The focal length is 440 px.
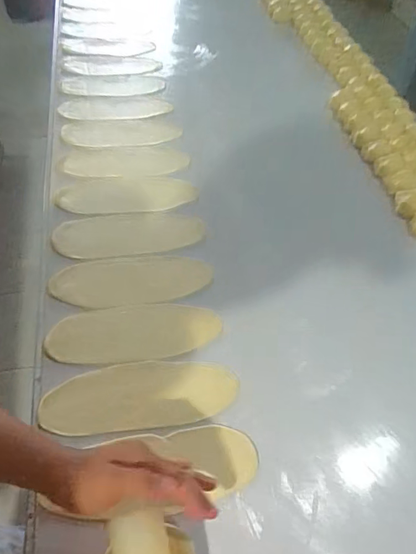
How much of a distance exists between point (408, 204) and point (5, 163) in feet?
6.582

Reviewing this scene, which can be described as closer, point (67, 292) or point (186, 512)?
point (186, 512)

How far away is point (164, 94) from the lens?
1.007 metres

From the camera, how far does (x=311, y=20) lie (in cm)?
124.9

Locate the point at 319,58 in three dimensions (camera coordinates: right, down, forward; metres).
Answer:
(0.292, -0.573, 1.147)

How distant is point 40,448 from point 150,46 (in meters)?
1.049

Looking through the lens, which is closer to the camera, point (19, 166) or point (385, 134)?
point (385, 134)

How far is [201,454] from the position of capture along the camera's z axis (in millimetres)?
506

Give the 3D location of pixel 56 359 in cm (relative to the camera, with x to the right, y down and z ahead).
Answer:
(-19.6, 10.7, 56.6)

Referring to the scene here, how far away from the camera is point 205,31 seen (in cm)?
133.3

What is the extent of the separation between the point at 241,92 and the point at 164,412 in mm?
859

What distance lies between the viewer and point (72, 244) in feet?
2.232

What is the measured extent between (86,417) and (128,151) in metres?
0.532

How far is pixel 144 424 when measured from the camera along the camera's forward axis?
1.725ft

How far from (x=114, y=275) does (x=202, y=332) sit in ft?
0.537

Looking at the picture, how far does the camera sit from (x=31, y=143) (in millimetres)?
2153

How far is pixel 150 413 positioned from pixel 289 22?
123.6cm

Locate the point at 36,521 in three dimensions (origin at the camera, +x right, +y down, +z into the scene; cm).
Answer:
(-17.8, 25.4, 45.5)

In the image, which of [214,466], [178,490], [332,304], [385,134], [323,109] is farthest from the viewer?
[323,109]

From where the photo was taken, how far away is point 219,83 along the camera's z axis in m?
1.089

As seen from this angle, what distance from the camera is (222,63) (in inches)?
44.74

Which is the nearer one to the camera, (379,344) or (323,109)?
(379,344)

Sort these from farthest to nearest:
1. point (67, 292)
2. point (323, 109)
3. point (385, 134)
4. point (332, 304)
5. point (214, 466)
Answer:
point (323, 109), point (385, 134), point (332, 304), point (67, 292), point (214, 466)
